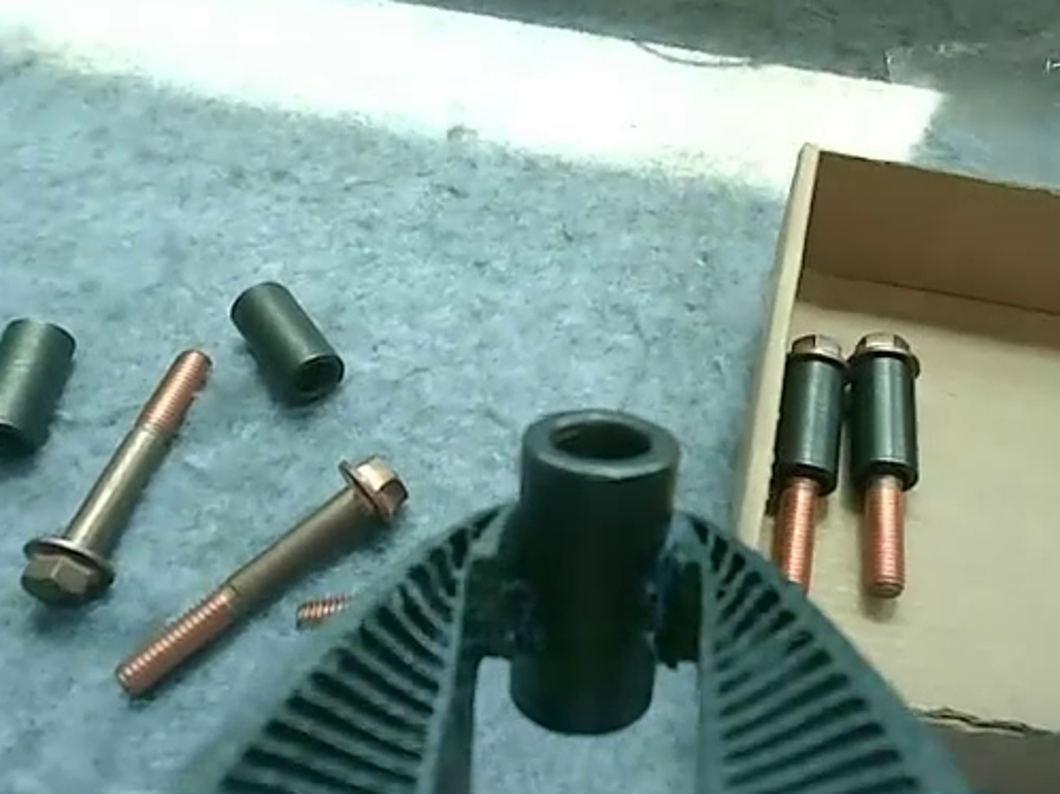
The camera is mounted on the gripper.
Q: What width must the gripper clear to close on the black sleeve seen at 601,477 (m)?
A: About 0.016 metres
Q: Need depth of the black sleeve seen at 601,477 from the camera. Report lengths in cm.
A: About 10.6 centimetres
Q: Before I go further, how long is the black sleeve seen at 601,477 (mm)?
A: About 40 millimetres
